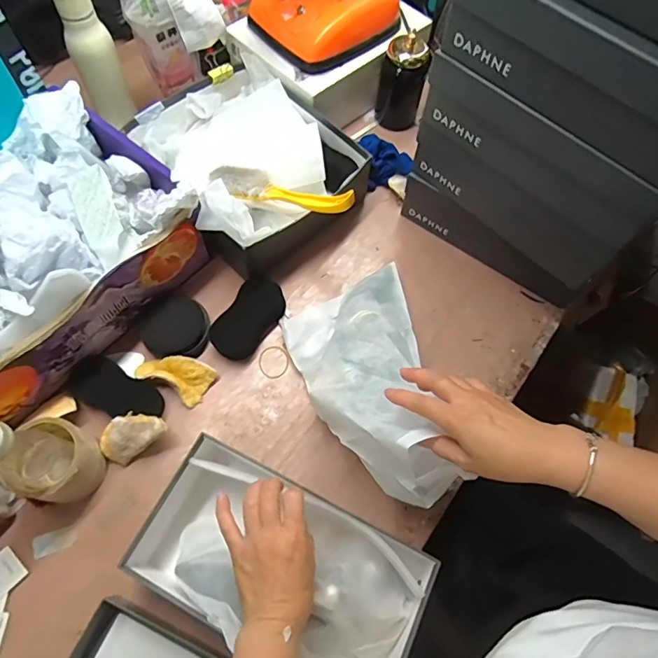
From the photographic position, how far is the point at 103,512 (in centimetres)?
58.1

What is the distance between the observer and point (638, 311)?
44.18 inches

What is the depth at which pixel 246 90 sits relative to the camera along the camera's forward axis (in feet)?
2.634

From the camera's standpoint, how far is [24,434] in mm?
495

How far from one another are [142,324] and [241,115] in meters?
0.386

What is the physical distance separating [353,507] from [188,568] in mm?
204

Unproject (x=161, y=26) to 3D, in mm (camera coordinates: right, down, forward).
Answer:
(-251, -453, 704)

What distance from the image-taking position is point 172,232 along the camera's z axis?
608mm

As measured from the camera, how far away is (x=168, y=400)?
0.635 meters

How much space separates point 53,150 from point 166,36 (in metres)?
0.253

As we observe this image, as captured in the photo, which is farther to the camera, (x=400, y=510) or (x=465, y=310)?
(x=465, y=310)

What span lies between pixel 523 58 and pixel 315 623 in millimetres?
606

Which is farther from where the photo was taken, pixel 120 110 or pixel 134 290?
pixel 120 110

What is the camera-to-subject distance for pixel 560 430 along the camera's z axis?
39.8 cm

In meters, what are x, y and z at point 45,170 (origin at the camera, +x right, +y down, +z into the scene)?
(-0.371, -0.207, 0.614)

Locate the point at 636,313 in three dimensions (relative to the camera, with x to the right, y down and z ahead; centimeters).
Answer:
(74.1, -3.8, 113.3)

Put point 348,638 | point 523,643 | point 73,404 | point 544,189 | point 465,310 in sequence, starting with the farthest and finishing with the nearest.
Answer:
1. point 465,310
2. point 73,404
3. point 544,189
4. point 348,638
5. point 523,643

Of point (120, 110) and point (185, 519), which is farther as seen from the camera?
point (120, 110)

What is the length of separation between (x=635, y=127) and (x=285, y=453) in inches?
20.39

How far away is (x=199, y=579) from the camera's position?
492 millimetres

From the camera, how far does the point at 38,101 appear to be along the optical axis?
60.6 cm

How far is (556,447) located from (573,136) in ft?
1.021

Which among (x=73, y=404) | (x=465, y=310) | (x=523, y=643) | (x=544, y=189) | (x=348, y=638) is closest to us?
(x=523, y=643)
